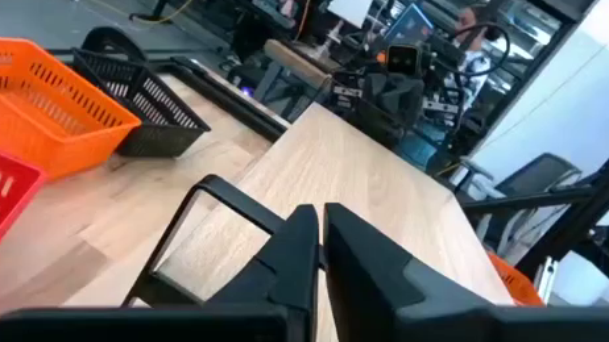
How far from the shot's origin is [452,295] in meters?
0.064

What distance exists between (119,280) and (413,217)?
0.749 feet

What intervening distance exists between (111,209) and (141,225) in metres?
0.029

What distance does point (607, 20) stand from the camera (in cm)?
441.5

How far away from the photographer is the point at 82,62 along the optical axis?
1.590ft

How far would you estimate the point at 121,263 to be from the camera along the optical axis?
12.70 inches

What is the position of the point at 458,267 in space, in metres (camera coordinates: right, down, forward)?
(0.107, 0.067, 0.308)

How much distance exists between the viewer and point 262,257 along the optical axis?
0.249ft

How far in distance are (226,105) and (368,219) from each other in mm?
541

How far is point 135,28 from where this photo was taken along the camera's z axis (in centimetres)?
384.6

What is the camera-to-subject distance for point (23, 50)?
0.405 m

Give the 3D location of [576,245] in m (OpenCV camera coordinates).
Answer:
(0.442, 0.120, 0.723)

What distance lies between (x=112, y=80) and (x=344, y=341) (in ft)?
1.779

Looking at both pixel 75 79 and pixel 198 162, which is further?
pixel 198 162

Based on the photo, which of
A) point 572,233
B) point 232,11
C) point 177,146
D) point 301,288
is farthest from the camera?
point 232,11

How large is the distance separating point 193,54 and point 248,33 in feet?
2.282

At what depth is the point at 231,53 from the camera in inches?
184.69

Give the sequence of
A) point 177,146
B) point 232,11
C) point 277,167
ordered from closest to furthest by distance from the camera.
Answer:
point 277,167
point 177,146
point 232,11

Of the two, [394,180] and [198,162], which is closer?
[394,180]

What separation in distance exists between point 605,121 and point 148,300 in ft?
17.571

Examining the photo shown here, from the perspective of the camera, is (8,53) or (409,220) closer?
(409,220)

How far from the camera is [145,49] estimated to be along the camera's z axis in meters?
3.572

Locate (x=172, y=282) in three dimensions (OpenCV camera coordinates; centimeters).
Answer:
(-3.9, 3.2, 12.4)
